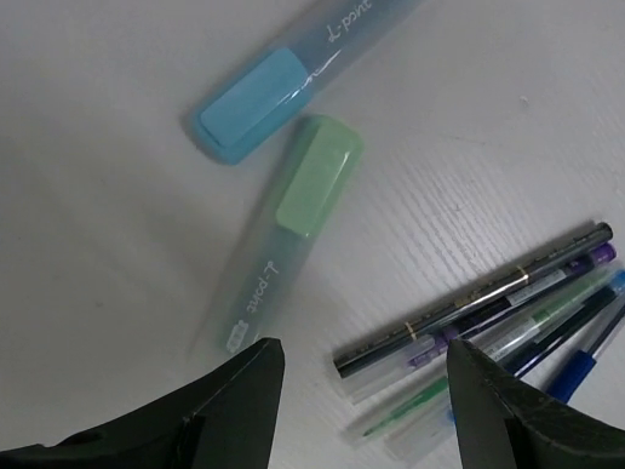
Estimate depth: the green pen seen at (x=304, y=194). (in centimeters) 18.8 cm
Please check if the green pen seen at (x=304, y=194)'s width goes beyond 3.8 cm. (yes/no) no
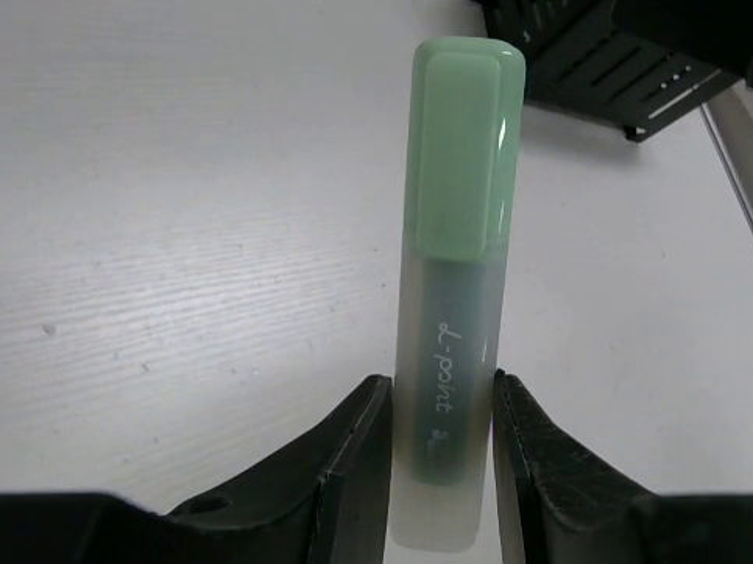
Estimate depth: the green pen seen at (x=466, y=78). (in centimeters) 11.9 cm
